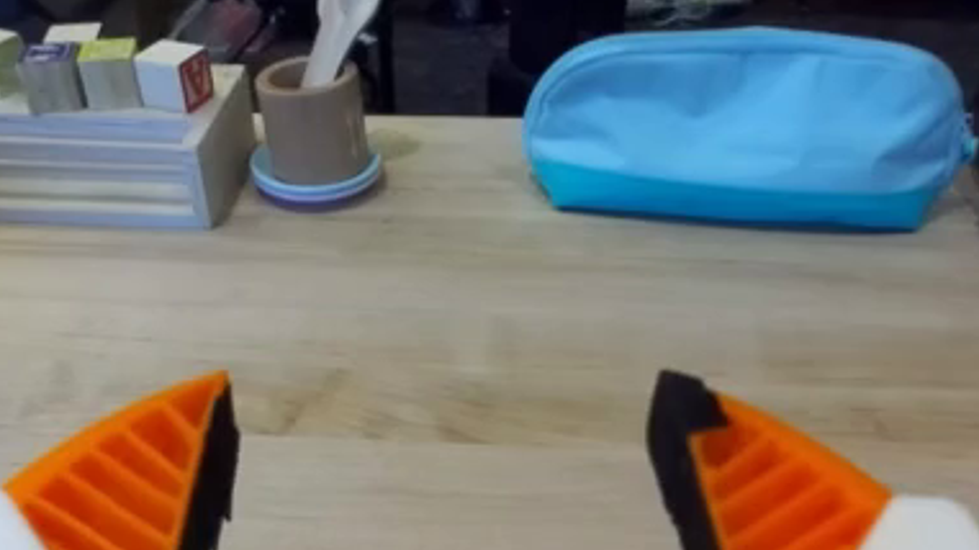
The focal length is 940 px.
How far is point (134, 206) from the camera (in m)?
0.534
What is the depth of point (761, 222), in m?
0.530
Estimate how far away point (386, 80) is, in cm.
272.9
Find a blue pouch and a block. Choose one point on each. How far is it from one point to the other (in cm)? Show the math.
Blue pouch: at (774, 127), depth: about 50.3 cm
Block: at (170, 65), depth: about 51.6 cm
Difference in the image plane: about 32.9 cm
Depth difference = 51.6 - 50.3 = 1.3 cm
Straight-line distance = sqrt(difference in the image plane^2 + depth difference^2) = sqrt(32.9^2 + 1.3^2) = 32.9 cm
